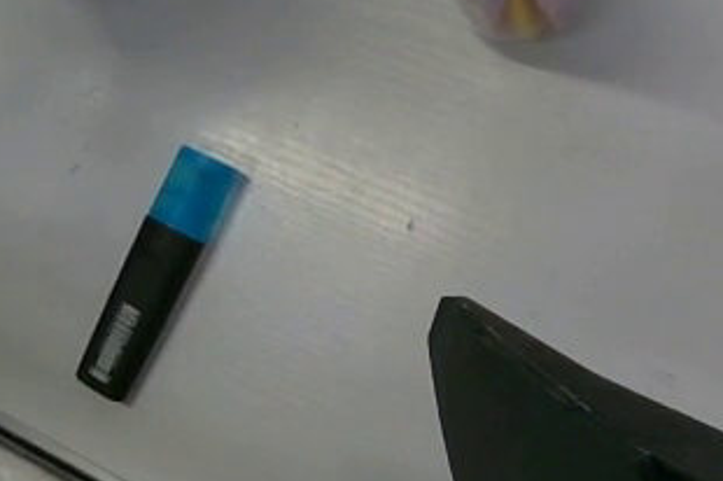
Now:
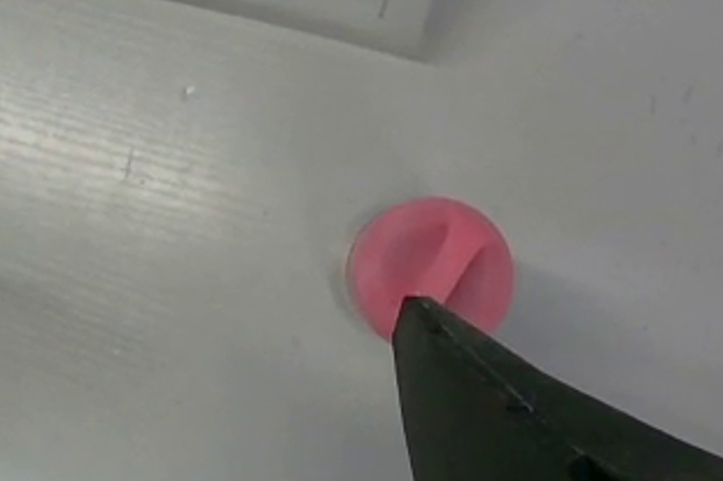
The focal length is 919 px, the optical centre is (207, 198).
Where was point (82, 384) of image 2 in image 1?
[209, 107]
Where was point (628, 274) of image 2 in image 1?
out of view
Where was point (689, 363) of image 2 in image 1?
out of view
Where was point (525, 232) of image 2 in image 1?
out of view
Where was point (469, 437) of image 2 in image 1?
on the gripper
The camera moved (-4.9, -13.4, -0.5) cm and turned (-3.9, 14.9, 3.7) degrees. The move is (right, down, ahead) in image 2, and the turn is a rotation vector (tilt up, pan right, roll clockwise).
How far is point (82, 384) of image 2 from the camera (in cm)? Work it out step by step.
Same point in image 1: (209, 107)
Lens distortion: small
Corrected for the turn = (209, 107) rotated by (3.9, -14.9, -3.7) degrees = (-45, 47)
Shift in y = 47 - 384 = -337 px
Pixels from centre = 47 - 198 = -151 px
Depth = (focal length * move down - pixels from centre * move ahead) / shift = (919 * (-13.4) - (-151) * (-0.5)) / (-337) = (-12314.6 - 75.5) / (-337) = -12390.1 / (-337) = 36.8 cm
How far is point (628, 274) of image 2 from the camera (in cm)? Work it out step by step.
Same point in image 1: out of view, so can't triangulate
Depth: about 34.6 cm
